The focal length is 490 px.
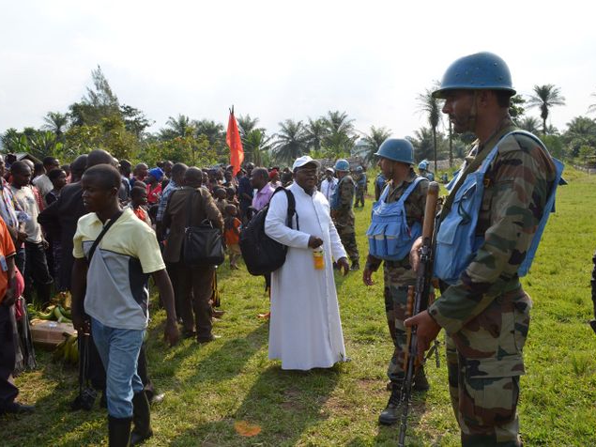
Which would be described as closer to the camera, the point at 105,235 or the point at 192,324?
the point at 105,235

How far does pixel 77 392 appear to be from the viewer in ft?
15.0

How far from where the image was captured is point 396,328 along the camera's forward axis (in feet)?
13.6

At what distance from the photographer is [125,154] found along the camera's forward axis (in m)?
24.5

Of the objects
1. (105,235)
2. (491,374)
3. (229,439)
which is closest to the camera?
(491,374)

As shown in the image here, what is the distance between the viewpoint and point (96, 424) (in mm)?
3957

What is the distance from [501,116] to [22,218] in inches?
224

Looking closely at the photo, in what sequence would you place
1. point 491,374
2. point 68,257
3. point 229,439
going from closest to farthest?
point 491,374 → point 229,439 → point 68,257

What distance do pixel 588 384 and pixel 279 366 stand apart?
9.37ft

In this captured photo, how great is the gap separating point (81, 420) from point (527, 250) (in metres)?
3.73

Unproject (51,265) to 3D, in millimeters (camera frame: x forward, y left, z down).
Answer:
(7574, 3789, 641)

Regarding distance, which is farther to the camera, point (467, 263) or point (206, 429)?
point (206, 429)

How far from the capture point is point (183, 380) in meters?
4.86

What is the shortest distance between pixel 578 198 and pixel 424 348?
75.3 feet

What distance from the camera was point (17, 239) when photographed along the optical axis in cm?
492

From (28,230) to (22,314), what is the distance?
207 centimetres

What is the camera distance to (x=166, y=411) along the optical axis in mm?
4224

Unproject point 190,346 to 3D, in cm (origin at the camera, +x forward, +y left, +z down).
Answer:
(581, 127, 144)

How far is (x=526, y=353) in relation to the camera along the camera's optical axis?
5099 millimetres

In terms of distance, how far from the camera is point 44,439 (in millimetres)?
3791

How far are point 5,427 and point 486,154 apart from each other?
415cm

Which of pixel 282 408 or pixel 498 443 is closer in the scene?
pixel 498 443

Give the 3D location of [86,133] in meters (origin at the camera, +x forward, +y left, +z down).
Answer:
(23.26, 9.95, -4.22)
